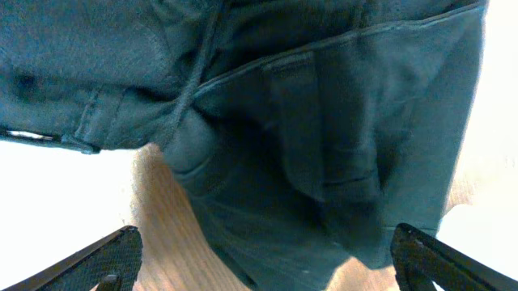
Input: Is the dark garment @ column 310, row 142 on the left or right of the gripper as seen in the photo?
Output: right
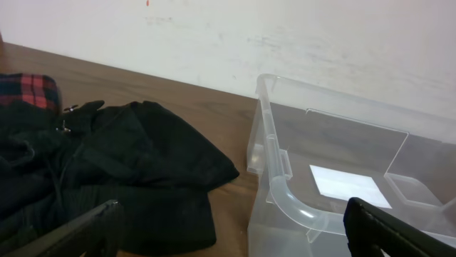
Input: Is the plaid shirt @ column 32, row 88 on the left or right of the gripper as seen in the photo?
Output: left
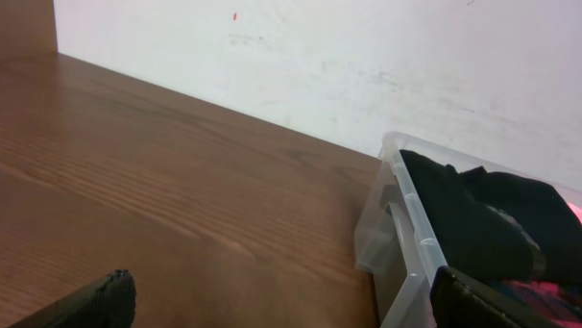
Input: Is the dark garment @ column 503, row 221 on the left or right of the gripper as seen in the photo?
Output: right
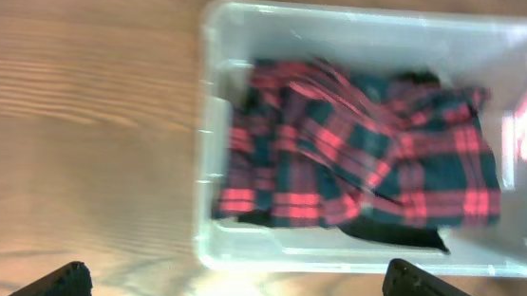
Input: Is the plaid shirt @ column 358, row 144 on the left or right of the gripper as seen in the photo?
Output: right
